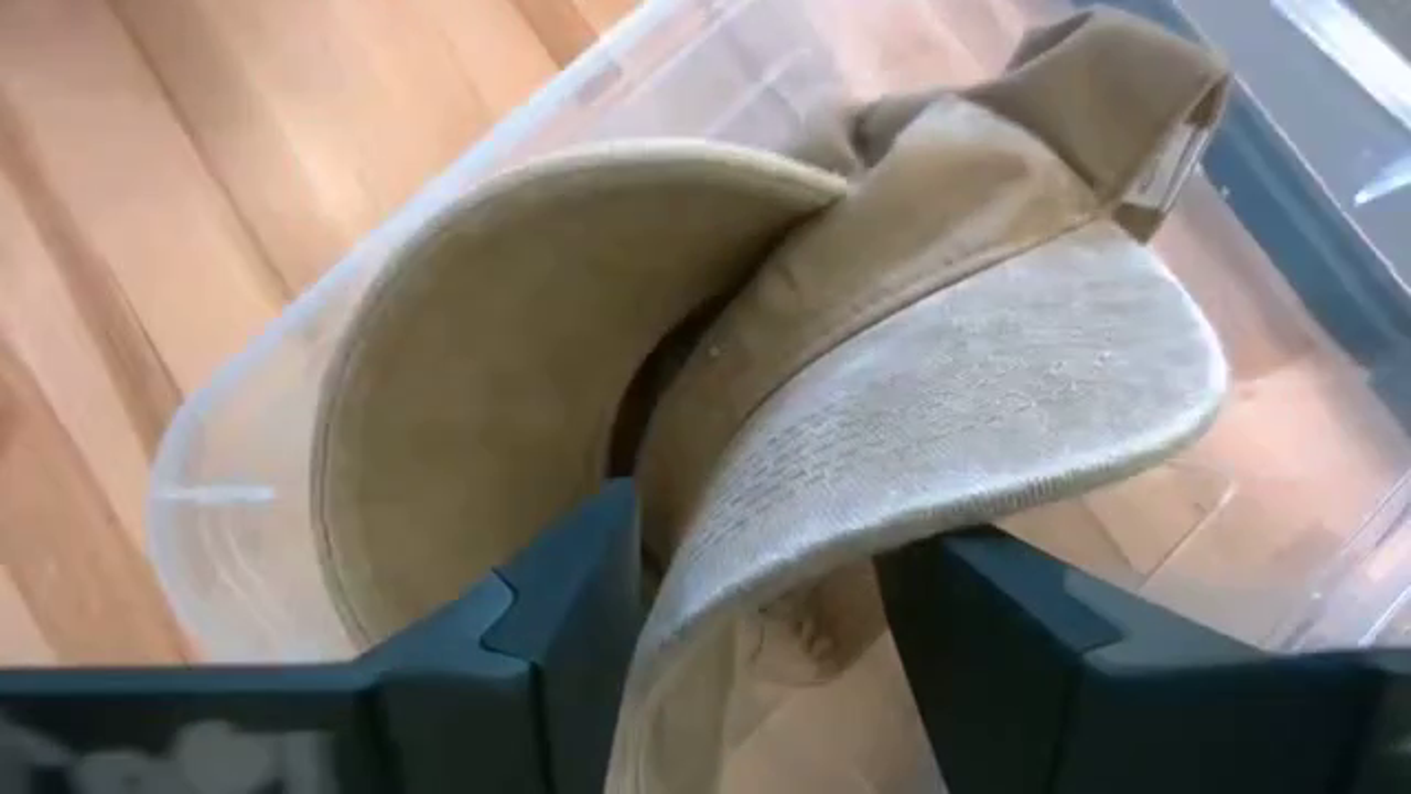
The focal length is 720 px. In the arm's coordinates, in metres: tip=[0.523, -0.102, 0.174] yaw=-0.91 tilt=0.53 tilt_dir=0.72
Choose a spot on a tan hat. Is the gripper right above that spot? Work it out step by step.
Tan hat: pixel (885, 378)
Going straight down, the gripper lands at: (773, 520)
Offset right in the image ≈ 0.017 m
Offset up in the image ≈ 0.021 m
Image right, in the arm's axes = (cos(yaw), sin(yaw)) = (cos(-0.91), sin(-0.91)) = (0.614, -0.790)
Image up, in the arm's axes = (-sin(yaw), cos(yaw)) = (0.790, 0.614)
Move = offset right · image right + offset up · image up = 0.017 · (0.614, -0.790) + 0.021 · (0.790, 0.614) = (0.027, -0.001) m
New position = tip + move = (0.523, -0.102) + (0.027, -0.001) = (0.550, -0.103) m
Distance to move = √(0.027² + (-0.001)²) = 0.027 m
Lined up (within 0.02 m)? 0.027 ≥ 0.02, so no
